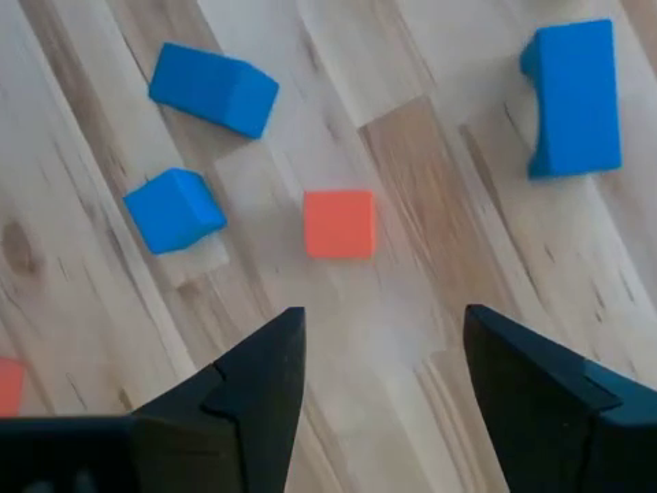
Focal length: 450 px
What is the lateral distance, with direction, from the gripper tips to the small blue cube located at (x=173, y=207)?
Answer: 9.1 centimeters to the left
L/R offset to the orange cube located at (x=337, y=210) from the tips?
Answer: 1.5 centimeters to the left
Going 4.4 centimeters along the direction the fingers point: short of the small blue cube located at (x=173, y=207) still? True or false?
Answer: true
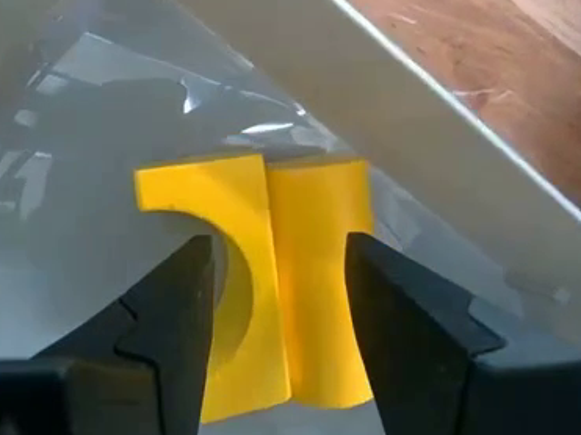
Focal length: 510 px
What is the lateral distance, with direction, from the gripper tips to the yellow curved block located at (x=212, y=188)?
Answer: 1.6 centimeters to the left
